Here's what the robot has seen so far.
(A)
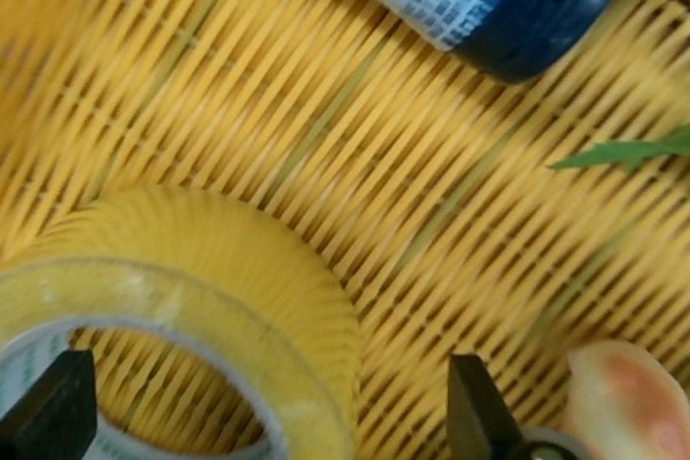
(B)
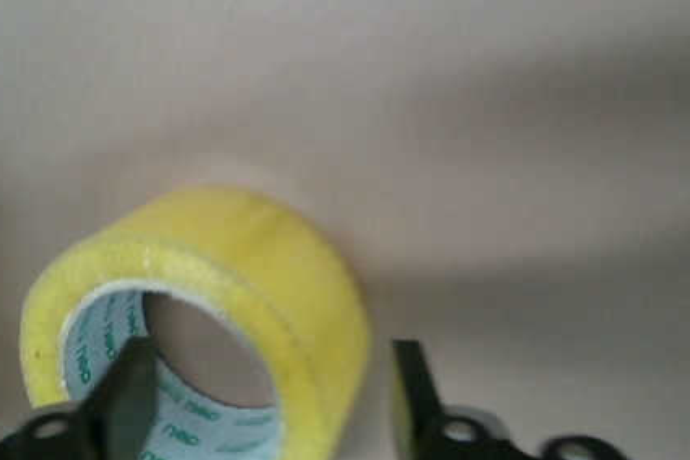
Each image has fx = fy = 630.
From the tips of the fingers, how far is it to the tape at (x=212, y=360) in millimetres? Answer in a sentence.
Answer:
The tape at (x=212, y=360) sits 89 millimetres from the gripper's fingertips.
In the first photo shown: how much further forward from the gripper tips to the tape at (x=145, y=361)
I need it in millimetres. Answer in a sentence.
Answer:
Only counting the approach direction, the tape at (x=145, y=361) is forward of the fingertip plane by 37 millimetres.
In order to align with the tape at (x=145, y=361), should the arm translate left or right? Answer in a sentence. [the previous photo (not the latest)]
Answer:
The tape at (x=145, y=361) is positioned to the gripper's left.
